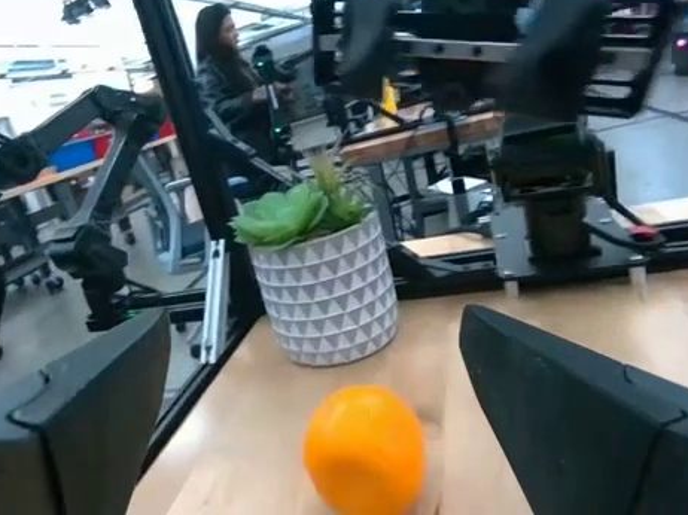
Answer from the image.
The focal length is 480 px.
<question>In the left-right direction, how far is the plant pot at (331, 283) from the fingers? Use a full sentence.</question>
<answer>The lateral move that lines the hand up with the plant pot at (331, 283) is 3.7 cm right.</answer>
<question>Compute the distance along the gripper's forward axis from the finger tips to the plant pot at (331, 283). Use a full sentence.</question>
<answer>Along the gripper's pointing direction, the plant pot at (331, 283) lies ahead of the fingertips by 29.1 cm.</answer>
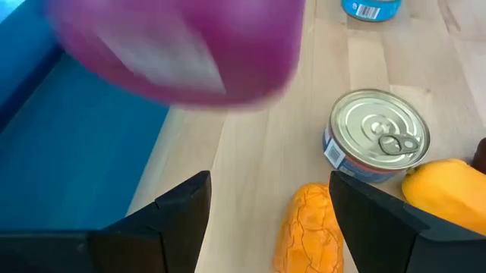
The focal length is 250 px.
<question>In the left-right direction, how far is the orange pastry at (307, 227) from the fingers? Use a full sentence.</question>
<answer>The lateral move that lines the hand up with the orange pastry at (307, 227) is 3.4 cm right.</answer>
<question>Compute the distance along the gripper's forward axis from the finger tips to the sealed can at (376, 136). Use a full sentence.</question>
<answer>Along the gripper's pointing direction, the sealed can at (376, 136) lies ahead of the fingertips by 11.3 cm.</answer>
